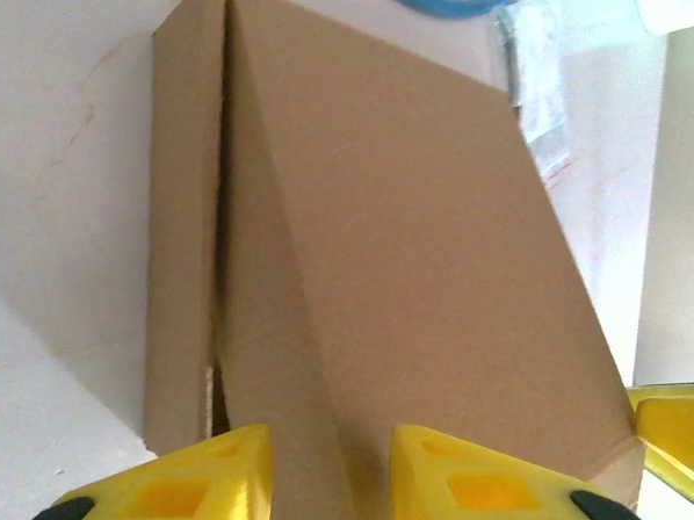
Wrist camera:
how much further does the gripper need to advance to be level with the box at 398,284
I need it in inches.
That'd be 1.7 inches.

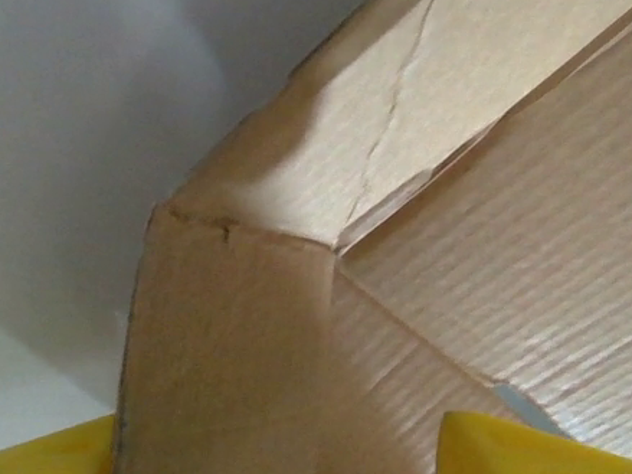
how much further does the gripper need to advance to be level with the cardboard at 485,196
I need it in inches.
That'd be 1.1 inches.

